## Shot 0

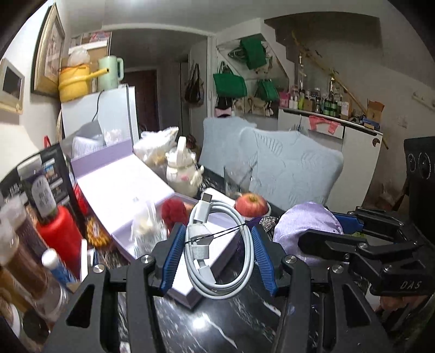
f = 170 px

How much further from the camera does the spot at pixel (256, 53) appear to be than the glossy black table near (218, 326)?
1.58 m
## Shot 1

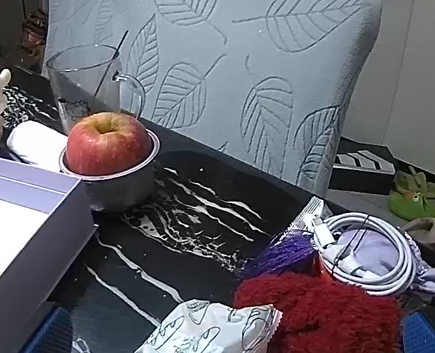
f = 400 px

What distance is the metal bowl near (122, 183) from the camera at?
0.35 m
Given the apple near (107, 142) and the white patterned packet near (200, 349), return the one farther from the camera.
the apple
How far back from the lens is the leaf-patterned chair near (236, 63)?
0.55 m
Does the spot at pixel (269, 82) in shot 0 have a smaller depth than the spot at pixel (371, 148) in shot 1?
no
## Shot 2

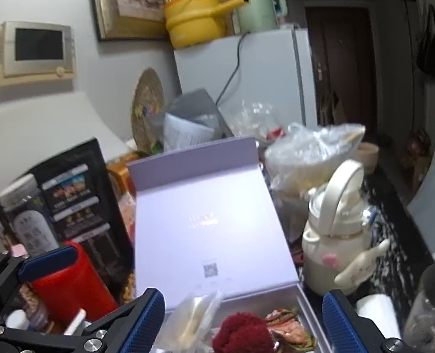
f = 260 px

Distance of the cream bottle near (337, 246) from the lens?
0.28 m
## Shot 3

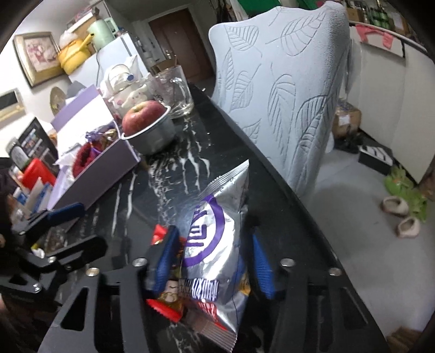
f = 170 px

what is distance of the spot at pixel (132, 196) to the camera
0.22 m
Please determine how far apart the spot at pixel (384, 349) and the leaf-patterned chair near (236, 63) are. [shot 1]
0.45 m
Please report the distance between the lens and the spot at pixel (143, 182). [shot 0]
0.45 m
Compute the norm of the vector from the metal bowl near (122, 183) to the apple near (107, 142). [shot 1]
0.04 m
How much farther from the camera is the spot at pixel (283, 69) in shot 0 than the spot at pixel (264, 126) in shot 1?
0.97 m
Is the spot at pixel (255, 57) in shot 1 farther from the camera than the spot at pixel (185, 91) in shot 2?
no
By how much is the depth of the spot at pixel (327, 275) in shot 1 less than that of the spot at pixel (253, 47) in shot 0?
1.47 m
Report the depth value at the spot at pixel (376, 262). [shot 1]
0.24 m
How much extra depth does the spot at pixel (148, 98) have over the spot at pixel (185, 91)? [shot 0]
1.11 m
